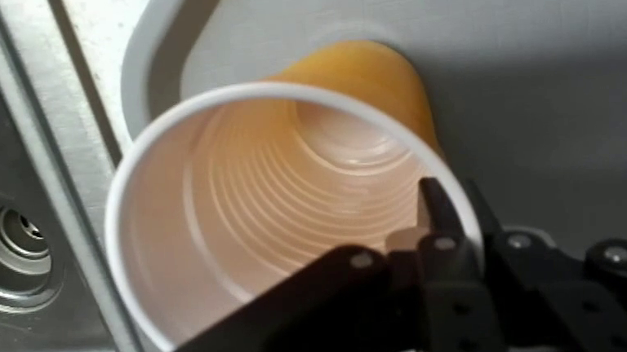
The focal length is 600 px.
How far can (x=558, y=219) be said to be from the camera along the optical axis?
25.3cm

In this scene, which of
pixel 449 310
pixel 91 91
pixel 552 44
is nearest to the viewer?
pixel 449 310

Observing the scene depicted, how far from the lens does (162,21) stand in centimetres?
23.1

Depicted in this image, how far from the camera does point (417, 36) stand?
231 mm

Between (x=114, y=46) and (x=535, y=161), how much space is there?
185 millimetres

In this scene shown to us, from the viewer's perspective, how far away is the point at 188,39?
24.5cm

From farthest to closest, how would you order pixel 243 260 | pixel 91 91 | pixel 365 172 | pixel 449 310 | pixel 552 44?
pixel 91 91 → pixel 365 172 → pixel 552 44 → pixel 243 260 → pixel 449 310

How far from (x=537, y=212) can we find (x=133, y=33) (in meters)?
0.18

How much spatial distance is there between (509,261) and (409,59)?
0.433 ft

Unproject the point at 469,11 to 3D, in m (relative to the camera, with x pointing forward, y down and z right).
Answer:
(0.223, -0.063, 0.060)

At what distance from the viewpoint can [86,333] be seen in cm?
50.9

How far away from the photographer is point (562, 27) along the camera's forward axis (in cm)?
21.9

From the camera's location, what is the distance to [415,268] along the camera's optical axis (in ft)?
0.40

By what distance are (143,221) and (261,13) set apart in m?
0.11

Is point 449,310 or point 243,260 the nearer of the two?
point 449,310

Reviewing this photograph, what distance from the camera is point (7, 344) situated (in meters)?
0.53

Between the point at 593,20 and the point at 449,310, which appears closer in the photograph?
the point at 449,310

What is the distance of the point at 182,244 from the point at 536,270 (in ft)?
0.35

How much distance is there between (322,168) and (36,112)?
0.455 feet

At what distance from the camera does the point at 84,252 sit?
1.025 feet

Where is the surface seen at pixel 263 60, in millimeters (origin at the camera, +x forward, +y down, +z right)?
(247, -48, -21)

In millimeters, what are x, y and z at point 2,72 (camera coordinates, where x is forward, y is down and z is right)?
(277, -47, -142)

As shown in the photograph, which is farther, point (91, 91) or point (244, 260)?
point (91, 91)
